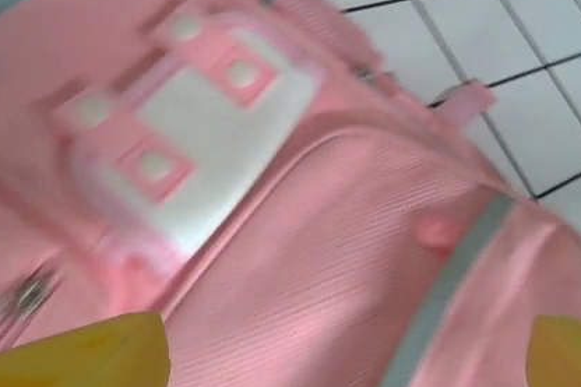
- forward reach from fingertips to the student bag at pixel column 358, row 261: 12.1 cm
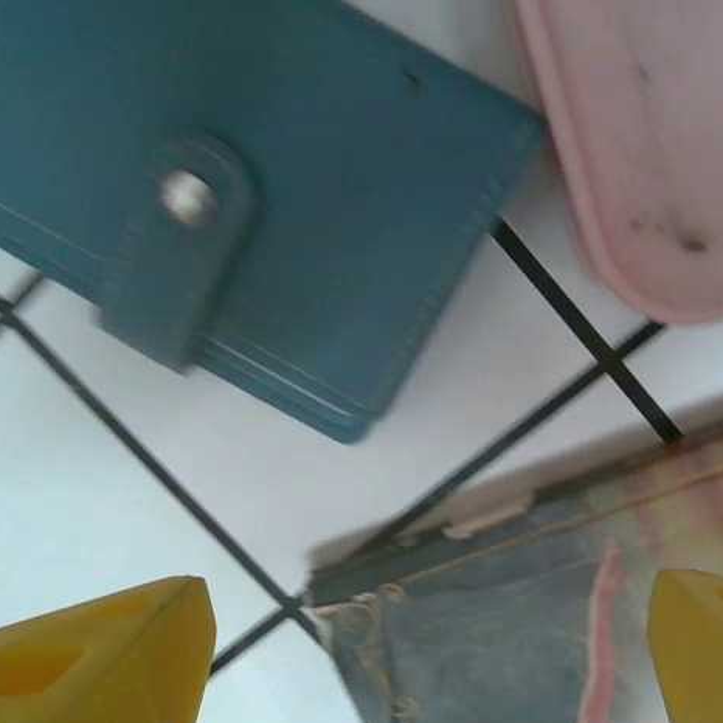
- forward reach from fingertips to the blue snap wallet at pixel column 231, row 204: 4.9 cm
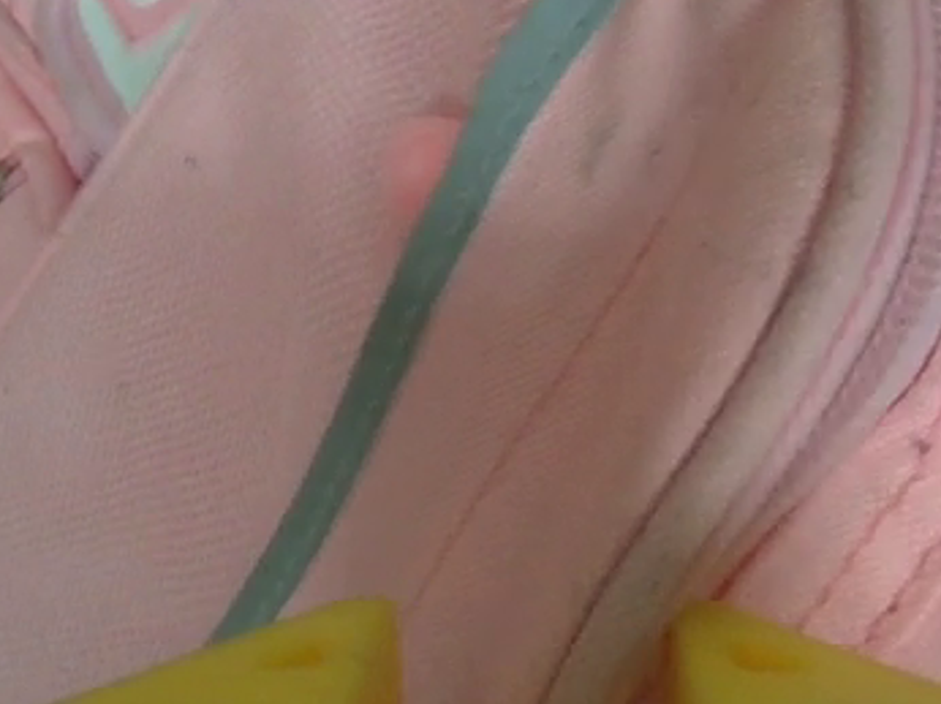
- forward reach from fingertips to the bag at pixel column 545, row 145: 4.5 cm
